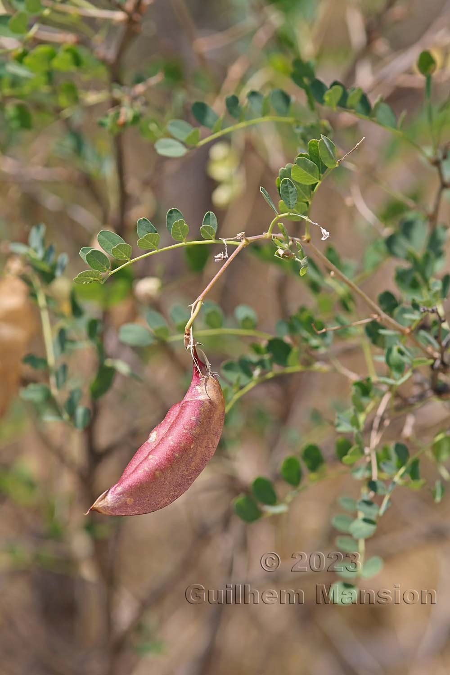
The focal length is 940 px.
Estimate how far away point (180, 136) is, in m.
0.363
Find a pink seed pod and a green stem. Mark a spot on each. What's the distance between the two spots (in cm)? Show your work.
Pink seed pod: pixel (170, 452), depth: about 27.6 cm
Green stem: pixel (171, 248), depth: about 27.9 cm
Difference across the image: about 6.0 cm
Depth difference = 27.9 - 27.6 = 0.3 cm
Total distance = sqrt(difference across the image^2 + depth difference^2) = sqrt(6.0^2 + 0.3^2) = 6.0 cm
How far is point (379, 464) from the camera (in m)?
0.349
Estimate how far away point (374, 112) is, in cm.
35.3
